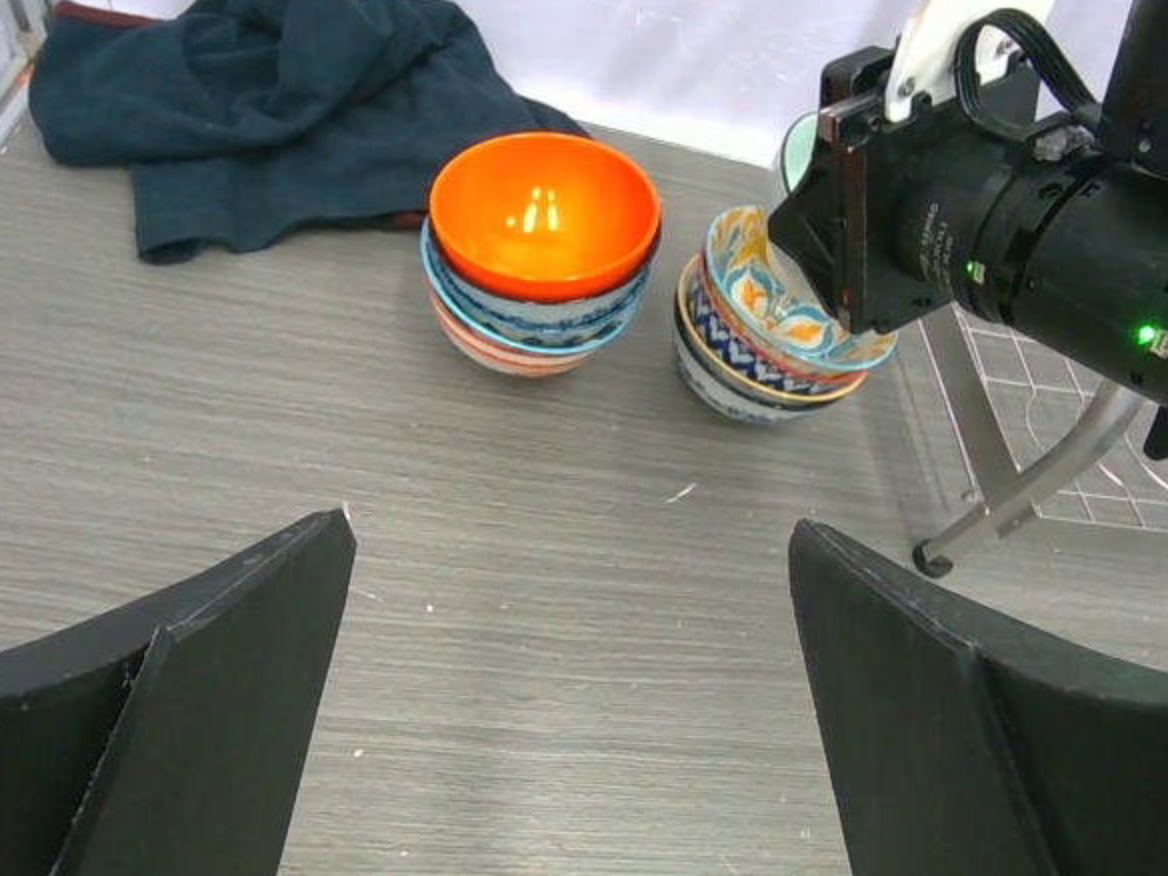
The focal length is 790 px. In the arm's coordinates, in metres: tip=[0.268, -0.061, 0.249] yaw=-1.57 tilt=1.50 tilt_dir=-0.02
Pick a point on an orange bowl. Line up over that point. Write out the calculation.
Orange bowl: at (547, 219)
Where the gripper would land: (442, 788)
Offset right in the image ≈ 0.017 m
Offset up in the image ≈ 0.261 m
Image right, in the arm's axes = (cos(yaw), sin(yaw)) = (cos(-1.57), sin(-1.57)) = (0.001, -1.000)
Image up, in the arm's axes = (-sin(yaw), cos(yaw)) = (1.000, 0.001)
Move = offset right * image right + offset up * image up = 0.017 * (0.001, -1.000) + 0.261 * (1.000, 0.001) = (0.261, -0.017) m
Goal = tip + move = (0.268, -0.061) + (0.261, -0.017) = (0.529, -0.078) m
Distance to move = sqrt(0.261^2 + (-0.017)^2) = 0.262 m
Lined up already (within 0.02 m)? 0.262 >= 0.02, so no
